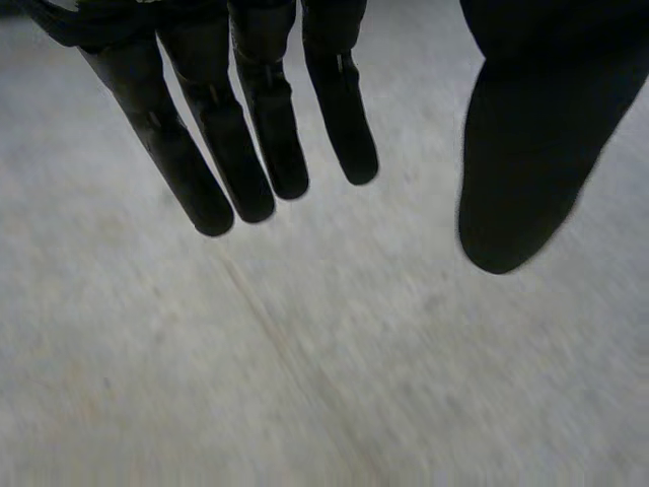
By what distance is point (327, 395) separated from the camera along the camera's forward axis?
68.4 cm

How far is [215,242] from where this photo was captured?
80.2 cm

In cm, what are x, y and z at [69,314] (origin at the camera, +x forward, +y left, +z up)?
(69.1, 44.8, -11.7)

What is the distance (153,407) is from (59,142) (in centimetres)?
62.8

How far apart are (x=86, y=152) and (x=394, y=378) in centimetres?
80.5

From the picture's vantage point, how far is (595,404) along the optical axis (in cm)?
74.2

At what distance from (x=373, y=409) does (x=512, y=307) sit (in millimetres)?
369

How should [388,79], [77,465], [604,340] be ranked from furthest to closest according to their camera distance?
[388,79], [604,340], [77,465]

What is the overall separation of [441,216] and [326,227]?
0.27 metres

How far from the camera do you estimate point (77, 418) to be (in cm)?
61.1

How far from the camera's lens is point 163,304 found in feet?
2.37

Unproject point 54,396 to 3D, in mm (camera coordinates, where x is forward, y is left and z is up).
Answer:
(622, 428, -236)

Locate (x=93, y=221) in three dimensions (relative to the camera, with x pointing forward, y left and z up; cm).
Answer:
(78.9, 46.2, 5.0)

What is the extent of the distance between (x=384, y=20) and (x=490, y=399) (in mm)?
1163

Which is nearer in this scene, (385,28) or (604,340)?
(604,340)

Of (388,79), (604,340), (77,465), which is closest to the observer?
(77,465)

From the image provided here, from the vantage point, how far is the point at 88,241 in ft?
2.51

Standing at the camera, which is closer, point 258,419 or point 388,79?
point 258,419

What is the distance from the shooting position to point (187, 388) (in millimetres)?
657

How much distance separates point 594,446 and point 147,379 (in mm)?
786

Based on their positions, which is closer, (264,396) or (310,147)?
(264,396)

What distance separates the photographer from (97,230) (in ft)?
2.56

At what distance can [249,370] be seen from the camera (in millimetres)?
685
